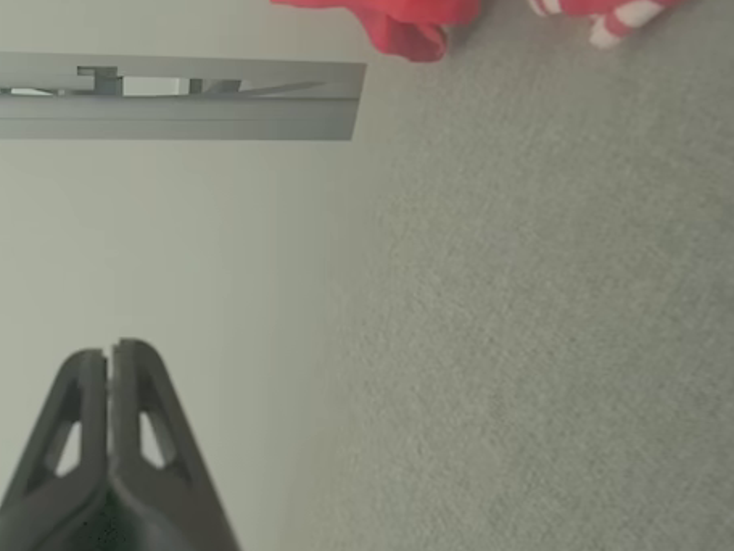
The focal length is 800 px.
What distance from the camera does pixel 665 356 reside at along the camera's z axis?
0.689 feet

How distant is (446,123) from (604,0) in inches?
4.07

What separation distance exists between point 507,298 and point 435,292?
0.046 meters

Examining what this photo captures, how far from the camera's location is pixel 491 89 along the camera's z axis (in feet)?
0.926

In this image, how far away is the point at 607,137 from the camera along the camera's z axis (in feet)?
0.745

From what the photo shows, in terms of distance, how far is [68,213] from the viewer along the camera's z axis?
1.848 feet

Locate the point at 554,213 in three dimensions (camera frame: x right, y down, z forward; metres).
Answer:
(0.050, -0.018, 0.251)

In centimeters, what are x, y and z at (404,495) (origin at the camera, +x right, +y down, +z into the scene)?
(1.3, 8.8, 34.3)

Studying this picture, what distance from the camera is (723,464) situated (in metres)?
0.197

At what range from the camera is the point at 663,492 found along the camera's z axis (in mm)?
212

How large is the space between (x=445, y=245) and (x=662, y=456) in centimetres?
11.6

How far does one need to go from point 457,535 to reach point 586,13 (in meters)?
0.181

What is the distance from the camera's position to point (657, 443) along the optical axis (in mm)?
214

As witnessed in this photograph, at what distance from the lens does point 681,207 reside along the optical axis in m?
0.205

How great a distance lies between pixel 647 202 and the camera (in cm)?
21.4

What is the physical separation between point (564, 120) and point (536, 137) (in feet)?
0.046

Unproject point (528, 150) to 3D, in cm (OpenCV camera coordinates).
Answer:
(4.6, -3.8, 26.4)
